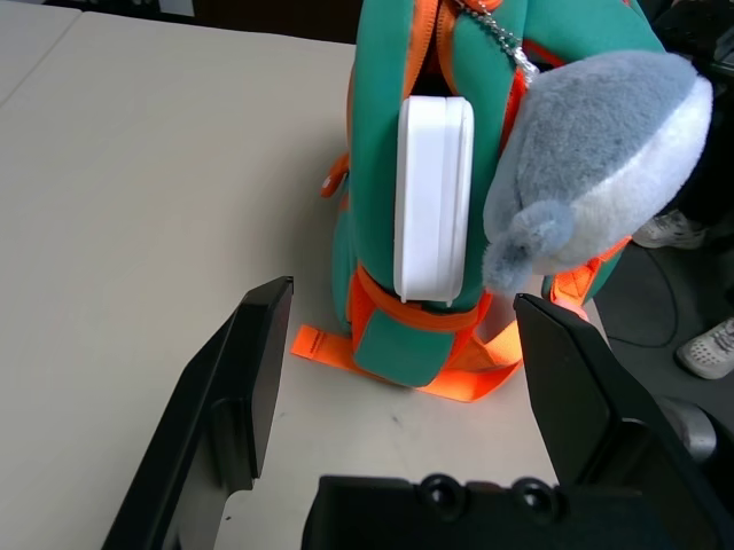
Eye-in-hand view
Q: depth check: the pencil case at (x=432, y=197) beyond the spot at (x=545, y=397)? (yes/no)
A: yes
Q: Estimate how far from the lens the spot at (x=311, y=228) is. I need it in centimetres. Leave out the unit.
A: 40.7
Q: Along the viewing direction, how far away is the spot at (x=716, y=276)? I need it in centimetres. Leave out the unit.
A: 153.9
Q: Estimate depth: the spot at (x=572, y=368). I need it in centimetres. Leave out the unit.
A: 9.8
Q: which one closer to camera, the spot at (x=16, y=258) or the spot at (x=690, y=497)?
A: spot at (x=690, y=497)
